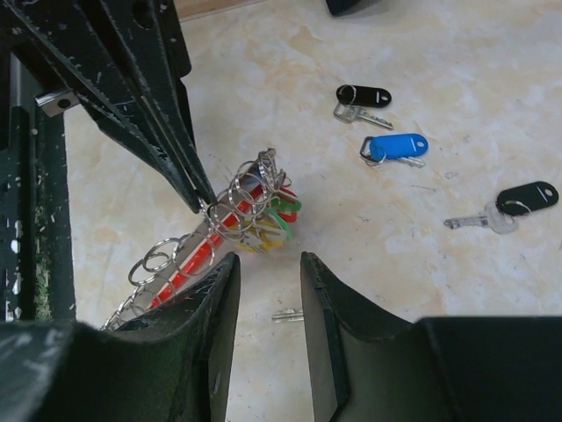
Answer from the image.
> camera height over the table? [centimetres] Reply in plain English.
It's 25.5 cm up.
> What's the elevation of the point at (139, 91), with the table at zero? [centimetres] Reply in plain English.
Its height is 14.8 cm.
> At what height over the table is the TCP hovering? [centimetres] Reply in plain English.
The drop is 11.0 cm.
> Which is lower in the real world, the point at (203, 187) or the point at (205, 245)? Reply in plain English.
The point at (205, 245) is lower.
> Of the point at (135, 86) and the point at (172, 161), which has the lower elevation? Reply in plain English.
The point at (172, 161) is lower.
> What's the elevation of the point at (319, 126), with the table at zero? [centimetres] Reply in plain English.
It's 0.0 cm up.
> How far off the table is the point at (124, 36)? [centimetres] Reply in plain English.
Its height is 16.4 cm.
